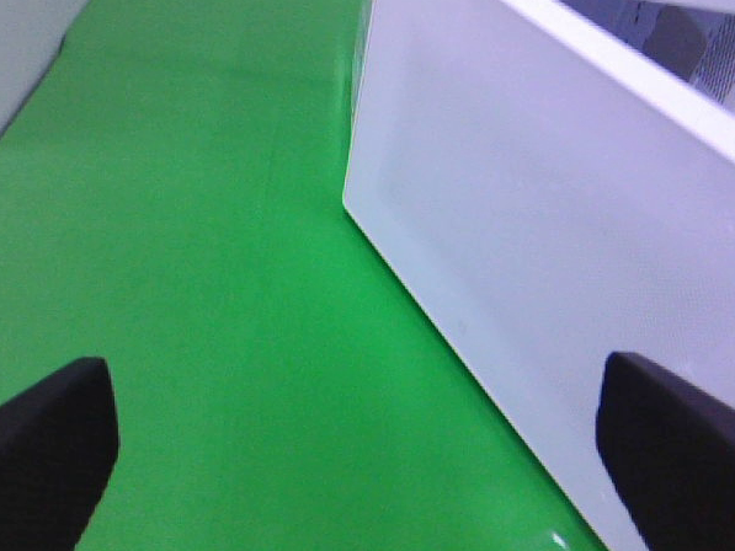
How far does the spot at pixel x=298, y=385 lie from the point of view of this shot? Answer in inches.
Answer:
Depth: 16.9 inches.
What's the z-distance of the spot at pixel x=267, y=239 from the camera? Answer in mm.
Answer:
Its depth is about 520 millimetres.
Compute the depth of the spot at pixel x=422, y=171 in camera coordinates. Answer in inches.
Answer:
16.8 inches from the camera.
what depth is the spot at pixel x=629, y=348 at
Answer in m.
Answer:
The spot at pixel x=629, y=348 sits about 0.319 metres away.
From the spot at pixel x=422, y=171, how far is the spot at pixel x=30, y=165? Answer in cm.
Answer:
Roughly 37.2 centimetres in a straight line.
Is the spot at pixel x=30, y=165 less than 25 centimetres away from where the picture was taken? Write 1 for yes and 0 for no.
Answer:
0
